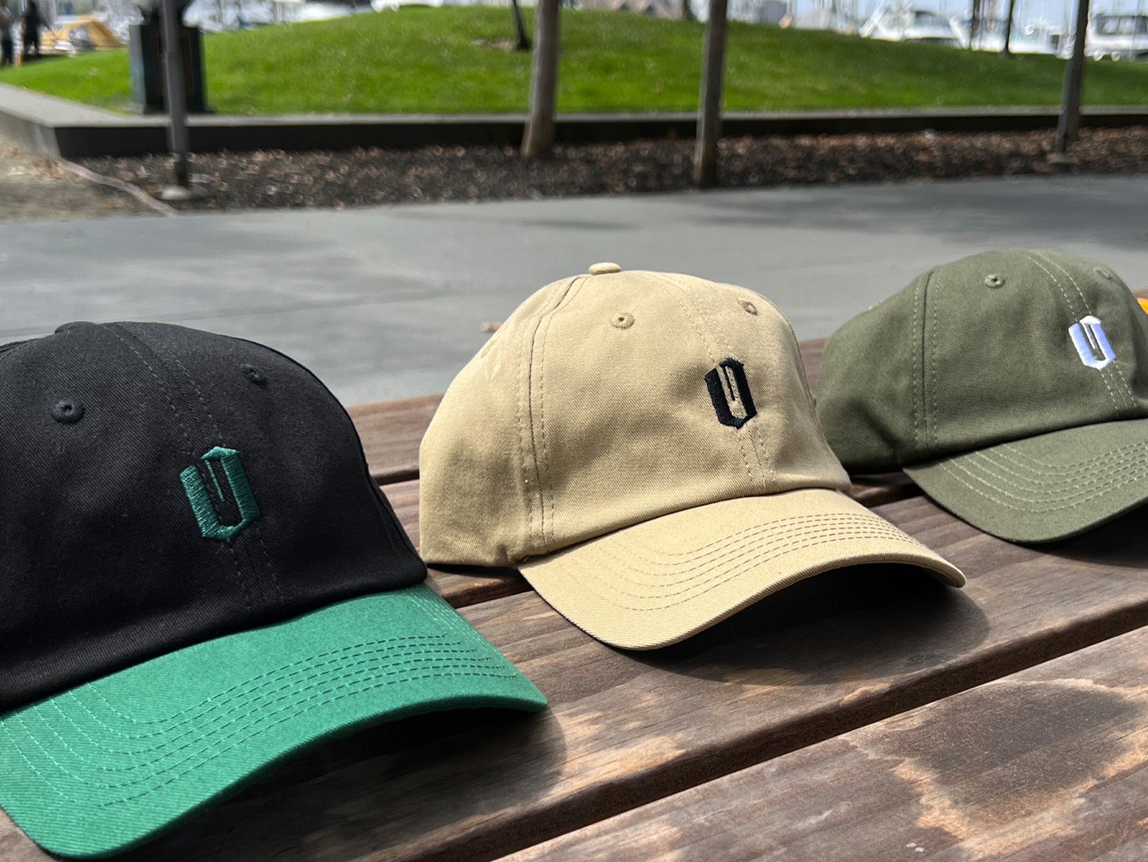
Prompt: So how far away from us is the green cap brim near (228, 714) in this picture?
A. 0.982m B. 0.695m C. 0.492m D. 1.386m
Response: B

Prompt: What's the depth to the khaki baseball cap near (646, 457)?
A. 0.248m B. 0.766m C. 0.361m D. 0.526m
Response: B

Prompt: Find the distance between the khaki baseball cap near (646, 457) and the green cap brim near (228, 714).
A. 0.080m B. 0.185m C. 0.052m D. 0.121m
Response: B

